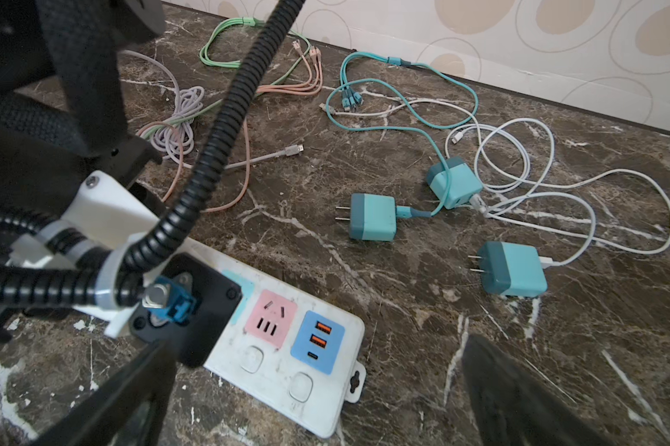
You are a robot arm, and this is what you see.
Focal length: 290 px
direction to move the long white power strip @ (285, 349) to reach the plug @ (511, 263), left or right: right
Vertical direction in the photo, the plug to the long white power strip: down.
